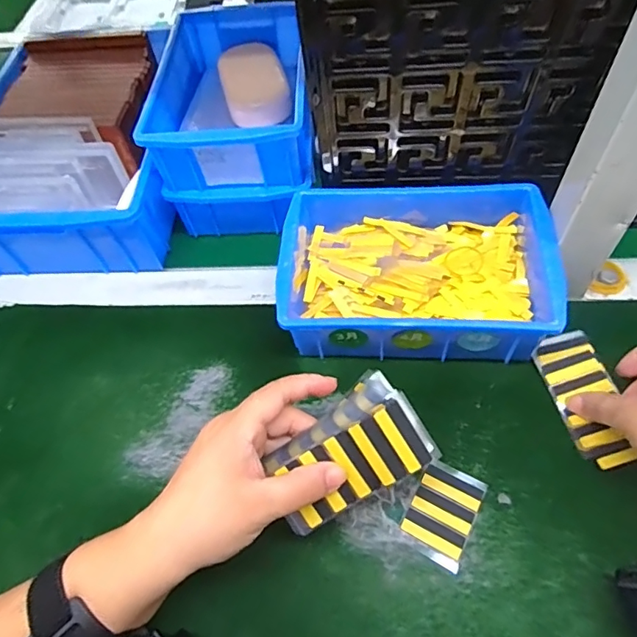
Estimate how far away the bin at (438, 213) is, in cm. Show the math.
Endpoints: (274, 282), (566, 280)
Physical span ≈ 23.6 cm
Span in pixels = sqrt((566 - 274)^2 + (282 - 280)^2) = 292 px
Focal length ≈ 500 px
Distance from the camera = focal length * physical span / span in pixels = 500 * 23.6 / 292 = 40.4 cm
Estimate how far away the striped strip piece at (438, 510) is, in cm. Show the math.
Endpoints: (466, 473), (429, 559)
Physical span ≈ 6.2 cm
Span in pixels = sqrt((466 - 429)^2 + (559 - 473)^2) = 94 px
Distance from the camera = focal length * physical span / span in pixels = 500 * 6.2 / 94 = 33.0 cm
